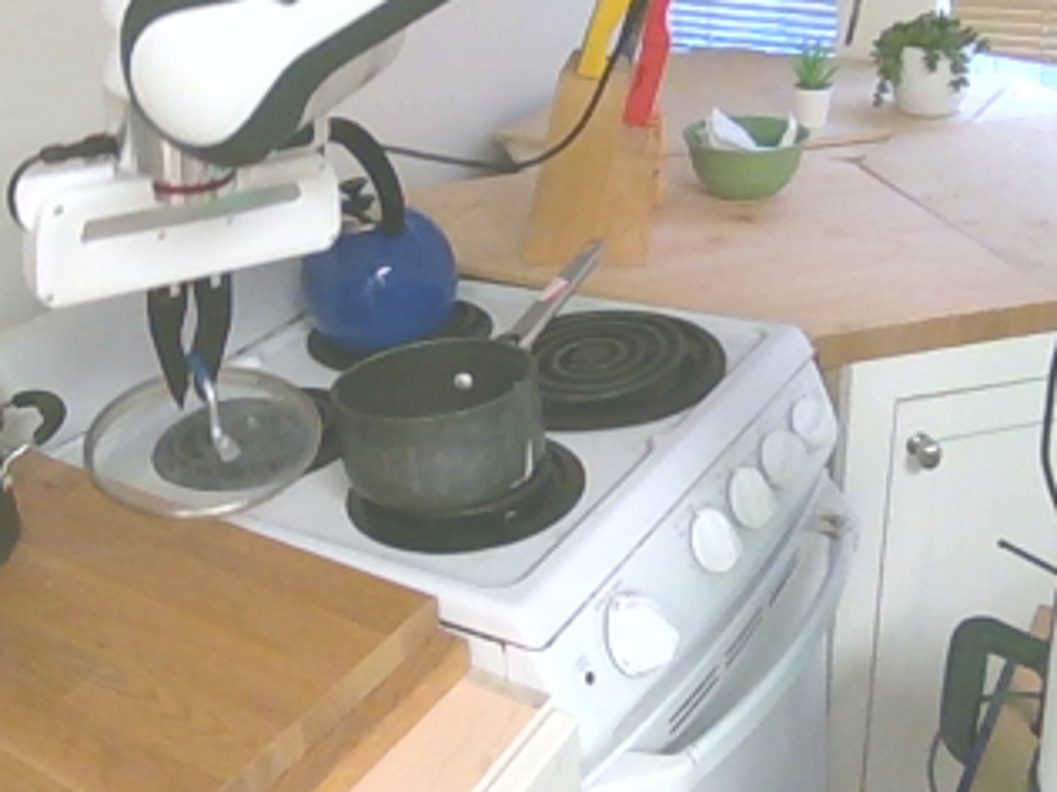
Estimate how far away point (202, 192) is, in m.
0.80
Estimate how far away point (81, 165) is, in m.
0.79
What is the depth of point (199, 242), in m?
0.83
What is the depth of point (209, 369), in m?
0.89
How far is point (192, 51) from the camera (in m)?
0.63
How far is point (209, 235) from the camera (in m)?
0.83
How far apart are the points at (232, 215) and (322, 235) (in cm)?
6.7
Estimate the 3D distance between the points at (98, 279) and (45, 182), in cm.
6.7
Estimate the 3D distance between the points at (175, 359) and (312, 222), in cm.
12.6
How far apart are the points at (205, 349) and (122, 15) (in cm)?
23.5
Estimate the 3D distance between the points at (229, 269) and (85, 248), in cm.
10.0
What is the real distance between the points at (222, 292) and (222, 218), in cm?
5.6
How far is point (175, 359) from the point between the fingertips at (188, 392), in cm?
3.9
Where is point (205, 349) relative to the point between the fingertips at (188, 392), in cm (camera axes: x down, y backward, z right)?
-3.0, 2.2, 1.5
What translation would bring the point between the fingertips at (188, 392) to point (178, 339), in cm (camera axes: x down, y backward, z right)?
-3.7, 3.6, 0.1
